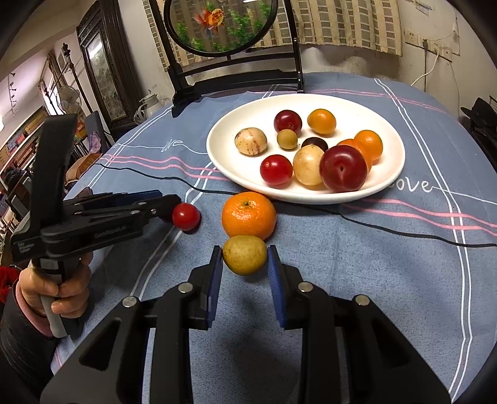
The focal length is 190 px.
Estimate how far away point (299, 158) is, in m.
0.167
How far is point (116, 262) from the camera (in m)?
0.175
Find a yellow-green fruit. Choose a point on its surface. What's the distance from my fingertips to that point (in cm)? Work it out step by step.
Where the fingertips would meet: pixel (247, 255), depth: about 12.9 cm
Yellow-green fruit: pixel (244, 255), depth: about 11.2 cm
Forward = object depth - fingertip depth = 11.2 - 12.9 = -1.7 cm
Right of the fingertips: about -0.2 cm
Down from the fingertips: about -0.5 cm
Distance = sqrt(forward^2 + right^2 + down^2) = sqrt((-1.7)^2 + (-0.2)^2 + (-0.5)^2) = 1.8 cm
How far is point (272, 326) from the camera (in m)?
0.113
